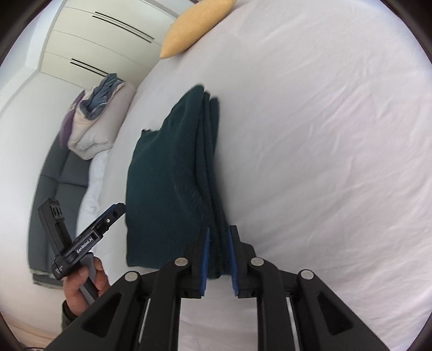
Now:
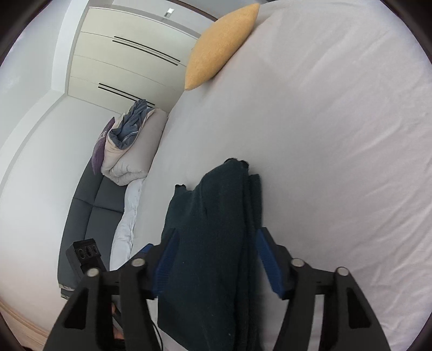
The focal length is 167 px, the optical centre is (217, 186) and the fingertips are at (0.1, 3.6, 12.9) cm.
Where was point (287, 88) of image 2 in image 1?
[247, 49]
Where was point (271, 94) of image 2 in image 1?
[233, 56]
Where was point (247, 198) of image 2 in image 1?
[207, 108]
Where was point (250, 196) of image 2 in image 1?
[209, 108]
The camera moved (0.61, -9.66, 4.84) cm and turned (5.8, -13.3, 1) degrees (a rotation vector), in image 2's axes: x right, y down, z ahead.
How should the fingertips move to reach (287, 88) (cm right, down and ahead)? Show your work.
Same point in image 1: (247, 49)
Lens distortion: too large to triangulate
Depth by eye ~ 19.2 cm
Right of the camera ~ 10.0 cm
Down from the camera ~ -13.8 cm
From the fingertips = (right, down, depth) - fingertips = (10.0, -13.8, 19.2) - (0.1, 3.6, 12.9) = (9.9, -17.4, 6.3) cm
Between the fingers? no
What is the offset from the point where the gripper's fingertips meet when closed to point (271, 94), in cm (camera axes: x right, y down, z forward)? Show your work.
Same point in image 1: (233, 56)
Lens distortion: too large to triangulate
Depth by eye ~ 22.3 cm
Right of the camera ~ 8.4 cm
Down from the camera ~ -14.4 cm
From the fingertips = (right, down, depth) - fingertips = (8.4, -14.4, 22.3) - (0.1, 3.6, 12.9) = (8.3, -18.0, 9.4) cm
Between the fingers? no
